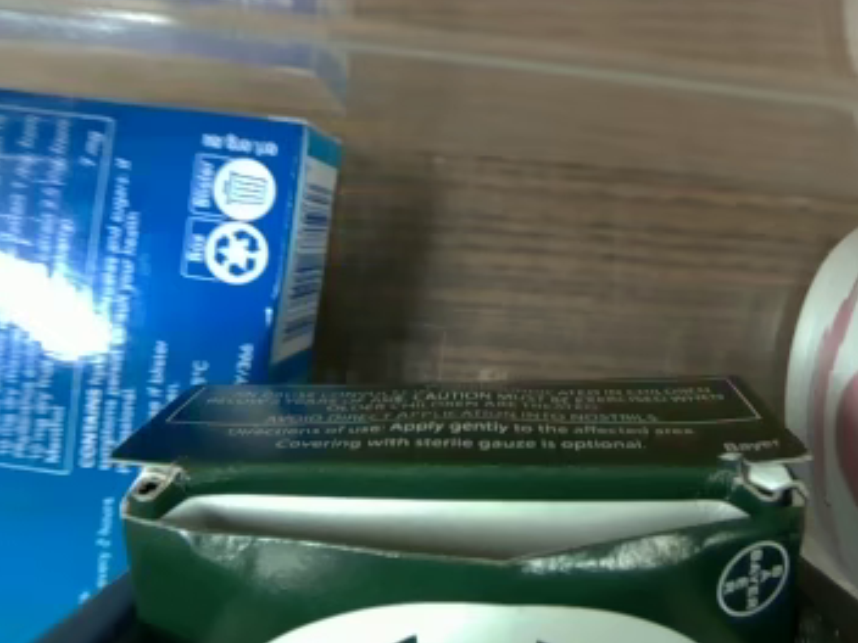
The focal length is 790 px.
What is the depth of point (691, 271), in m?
0.146
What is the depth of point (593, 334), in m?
0.147
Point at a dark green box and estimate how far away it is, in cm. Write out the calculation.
Pixel: (471, 551)
Opposite edges: (130, 549), (798, 549)
Span in pixels = 798 - 130 = 668 px
Actual span: about 5.8 cm
Distance from the camera = focal length * actual span / span in pixels = 790 * 5.8 / 668 = 6.9 cm
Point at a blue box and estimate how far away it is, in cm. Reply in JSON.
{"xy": [49, 249], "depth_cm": 11.7}
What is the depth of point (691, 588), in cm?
6.7
